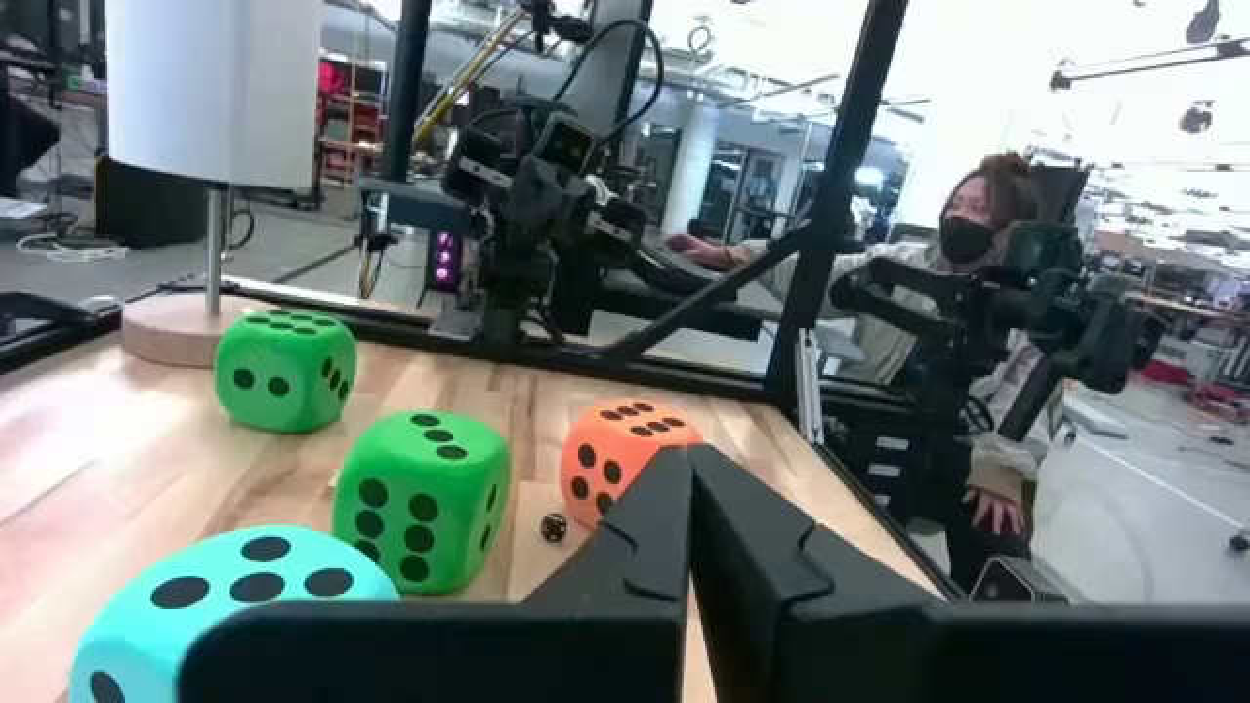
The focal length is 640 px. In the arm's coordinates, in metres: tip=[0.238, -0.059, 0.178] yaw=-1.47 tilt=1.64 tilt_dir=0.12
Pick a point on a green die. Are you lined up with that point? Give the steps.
Green die: at (426, 469)
Where the gripper would land if lowered straight down: below the picture
Gap right in the picture ≈ -0.097 m
Gap up in the picture ≈ 0.206 m
Picture right, in the arm's axes = (cos(yaw), sin(yaw)) = (cos(-1.47), sin(-1.47)) = (0.101, -0.995)
Picture up, in the arm's axes = (-sin(yaw), cos(yaw)) = (0.995, 0.101)
Move = gap right × picture right + gap up × picture up = -0.097 × (0.101, -0.995) + 0.206 × (0.995, 0.101) = (0.195, 0.117) m
Goal = tip + move = (0.238, -0.059) + (0.195, 0.117) = (0.433, 0.058) m
Length of the move = √(0.195² + 0.117²) = 0.227 m
Lined up (within 0.02 m)? 0.227 ≥ 0.02, so no
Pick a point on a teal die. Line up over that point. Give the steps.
Teal die: at (262, 565)
Where the gripper would land if lowered straight down: below the picture
Gap right in the picture ≈ -0.127 m
Gap up in the picture ≈ 0.105 m
Picture right, in the arm's axes = (cos(yaw), sin(yaw)) = (cos(-1.47), sin(-1.47)) = (0.101, -0.995)
Picture up, in the arm's axes = (-sin(yaw), cos(yaw)) = (0.995, 0.101)
Move = gap right × picture right + gap up × picture up = -0.127 × (0.101, -0.995) + 0.105 × (0.995, 0.101) = (0.092, 0.137) m
Goal = tip + move = (0.238, -0.059) + (0.092, 0.137) = (0.330, 0.078) m
Length of the move = √(0.092² + 0.137²) = 0.165 m
Lined up to begin with (within 0.02 m)? 0.165 ≥ 0.02, so no
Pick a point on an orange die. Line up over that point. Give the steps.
Orange die: at (622, 430)
Where the gripper would land if lowered straight down: below the picture
Gap right in the picture ≈ 0.007 m
Gap up in the picture ≈ 0.306 m
Picture right, in the arm's axes = (cos(yaw), sin(yaw)) = (cos(-1.47), sin(-1.47)) = (0.101, -0.995)
Picture up, in the arm's axes = (-sin(yaw), cos(yaw)) = (0.995, 0.101)
Move = gap right × picture right + gap up × picture up = 0.007 × (0.101, -0.995) + 0.306 × (0.995, 0.101) = (0.305, 0.024) m
Goal = tip + move = (0.238, -0.059) + (0.305, 0.024) = (0.543, -0.035) m
Length of the move = √(0.305² + 0.024²) = 0.306 m
Lined up to begin with (within 0.02 m)? 0.306 ≥ 0.02, so no
